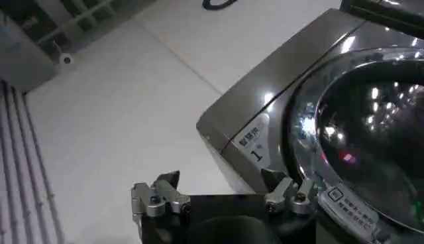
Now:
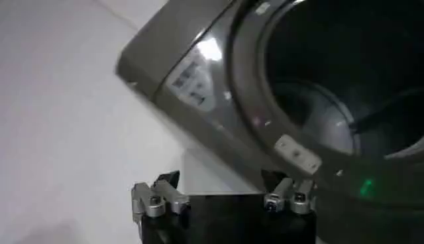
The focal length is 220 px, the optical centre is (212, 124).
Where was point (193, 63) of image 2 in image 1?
[256, 129]
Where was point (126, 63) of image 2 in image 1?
[206, 122]
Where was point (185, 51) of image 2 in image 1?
[252, 117]
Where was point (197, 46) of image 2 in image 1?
[260, 115]
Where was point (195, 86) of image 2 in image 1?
[255, 147]
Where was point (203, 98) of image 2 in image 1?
[261, 157]
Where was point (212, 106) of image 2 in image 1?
[268, 164]
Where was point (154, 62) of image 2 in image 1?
[227, 124]
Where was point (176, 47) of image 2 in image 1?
[244, 114]
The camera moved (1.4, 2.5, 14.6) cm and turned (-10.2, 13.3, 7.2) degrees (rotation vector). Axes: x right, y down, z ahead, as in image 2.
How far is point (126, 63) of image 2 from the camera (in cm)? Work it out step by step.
Same point in image 1: (206, 122)
Lens distortion: small
With the camera's turn undone = (206, 122) rotated by (10.2, -13.3, -7.2) degrees = (150, 86)
Shift in x = 150 - 126 = 24 px
Pixels from centre = 150 - 212 = -62 px
Depth = (focal length × move right - pixels from centre × move ahead) / shift = (220 × 1.4 - (-62) × 14.6) / 24 = (308 - (-905.2)) / 24 = 1213.2 / 24 = 50.6 cm
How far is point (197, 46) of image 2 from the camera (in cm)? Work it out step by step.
Same point in image 1: (260, 115)
Lens distortion: small
With the camera's turn undone = (260, 115) rotated by (10.2, -13.3, -7.2) degrees = (205, 73)
Shift in y = 73 - 46 = 27 px
Pixels from centre = 73 - 124 = -51 px
Depth = (focal length × move down - pixels from centre × move ahead) / shift = (220 × 2.5 - (-51) × 14.6) / 27 = (550 - (-744.6)) / 27 = 1294.6 / 27 = 47.9 cm
